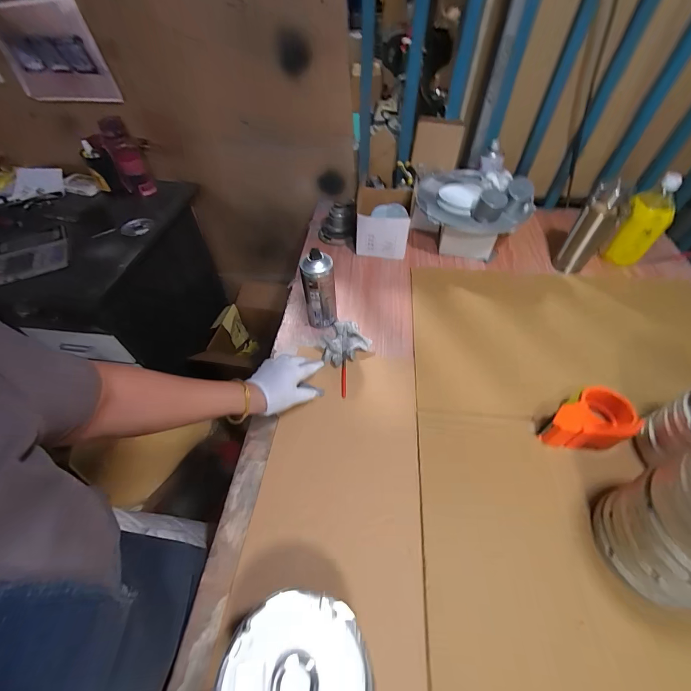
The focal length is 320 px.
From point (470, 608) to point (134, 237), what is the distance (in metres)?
1.053

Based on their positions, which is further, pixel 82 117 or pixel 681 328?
pixel 82 117

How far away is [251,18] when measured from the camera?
2.446 feet

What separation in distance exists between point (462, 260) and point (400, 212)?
20.4 centimetres

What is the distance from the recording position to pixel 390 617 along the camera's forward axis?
0.407 metres

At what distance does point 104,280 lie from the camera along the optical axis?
813 millimetres

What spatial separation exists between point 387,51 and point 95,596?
145.4 cm

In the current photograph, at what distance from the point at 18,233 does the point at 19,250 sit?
0.085 meters

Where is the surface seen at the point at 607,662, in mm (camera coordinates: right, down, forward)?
(301, 364, 372)

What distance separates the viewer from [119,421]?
374 millimetres

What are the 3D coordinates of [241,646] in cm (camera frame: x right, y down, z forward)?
(-10.0, 28.9, 31.0)

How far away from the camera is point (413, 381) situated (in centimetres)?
61.1

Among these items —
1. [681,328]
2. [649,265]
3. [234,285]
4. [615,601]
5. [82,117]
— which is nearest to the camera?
[615,601]

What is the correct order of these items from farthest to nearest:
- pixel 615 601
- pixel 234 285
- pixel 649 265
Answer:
1. pixel 234 285
2. pixel 649 265
3. pixel 615 601

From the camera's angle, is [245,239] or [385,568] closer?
[385,568]

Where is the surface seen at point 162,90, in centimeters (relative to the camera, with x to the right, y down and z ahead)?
(-46.1, -64.0, 81.3)

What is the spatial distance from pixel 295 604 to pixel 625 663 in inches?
15.19

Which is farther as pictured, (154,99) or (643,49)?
(154,99)

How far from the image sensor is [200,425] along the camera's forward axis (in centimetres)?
75.1

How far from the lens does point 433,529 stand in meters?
0.467

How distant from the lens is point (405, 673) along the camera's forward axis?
0.372 m

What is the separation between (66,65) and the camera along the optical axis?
808 millimetres

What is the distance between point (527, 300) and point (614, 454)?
34.4cm
